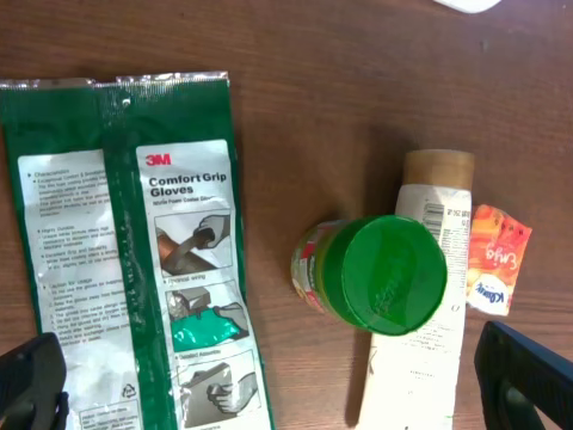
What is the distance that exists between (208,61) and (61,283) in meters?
0.179

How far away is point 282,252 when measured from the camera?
0.283 m

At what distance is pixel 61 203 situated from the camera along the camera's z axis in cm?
22.7

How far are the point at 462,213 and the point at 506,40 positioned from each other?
199 millimetres

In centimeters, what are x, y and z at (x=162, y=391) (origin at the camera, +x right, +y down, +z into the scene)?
(-7.7, 11.0, 23.6)

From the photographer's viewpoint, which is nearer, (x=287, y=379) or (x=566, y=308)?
(x=287, y=379)

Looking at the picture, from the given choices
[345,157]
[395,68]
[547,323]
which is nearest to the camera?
[345,157]

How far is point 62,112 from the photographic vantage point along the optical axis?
0.230 meters

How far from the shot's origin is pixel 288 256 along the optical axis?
0.930 ft

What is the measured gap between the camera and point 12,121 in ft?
0.722

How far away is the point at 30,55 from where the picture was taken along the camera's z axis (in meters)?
0.239

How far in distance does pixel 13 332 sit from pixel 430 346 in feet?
0.903

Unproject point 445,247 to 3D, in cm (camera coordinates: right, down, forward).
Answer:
(10.9, 2.3, 27.3)

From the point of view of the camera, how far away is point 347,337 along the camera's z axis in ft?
0.964

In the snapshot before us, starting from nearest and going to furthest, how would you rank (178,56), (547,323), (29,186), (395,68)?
(29,186), (178,56), (395,68), (547,323)

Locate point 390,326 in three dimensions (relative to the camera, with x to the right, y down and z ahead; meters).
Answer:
(0.055, 0.060, 0.210)

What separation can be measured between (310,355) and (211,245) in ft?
0.365

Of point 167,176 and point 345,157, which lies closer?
point 167,176

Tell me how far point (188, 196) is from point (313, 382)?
16.1 cm

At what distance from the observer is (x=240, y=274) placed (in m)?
0.260

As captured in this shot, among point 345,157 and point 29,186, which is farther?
point 345,157

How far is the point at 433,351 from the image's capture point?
282 mm

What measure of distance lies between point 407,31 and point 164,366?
32.0cm
